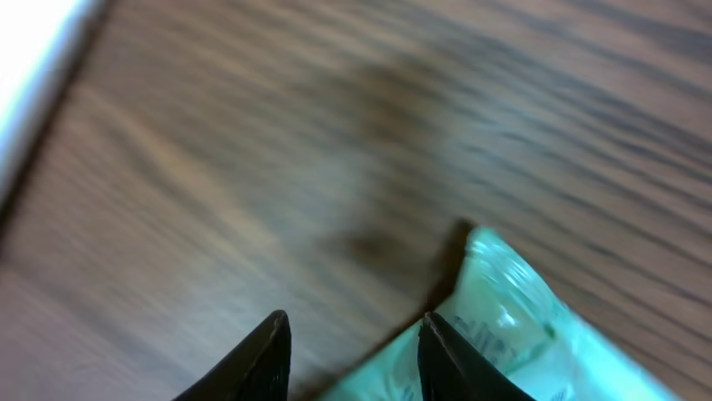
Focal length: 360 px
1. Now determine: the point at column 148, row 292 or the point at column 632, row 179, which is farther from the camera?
the point at column 148, row 292
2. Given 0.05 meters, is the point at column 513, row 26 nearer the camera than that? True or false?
false
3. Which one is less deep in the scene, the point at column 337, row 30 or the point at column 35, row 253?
the point at column 337, row 30
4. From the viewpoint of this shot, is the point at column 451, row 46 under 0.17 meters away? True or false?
true
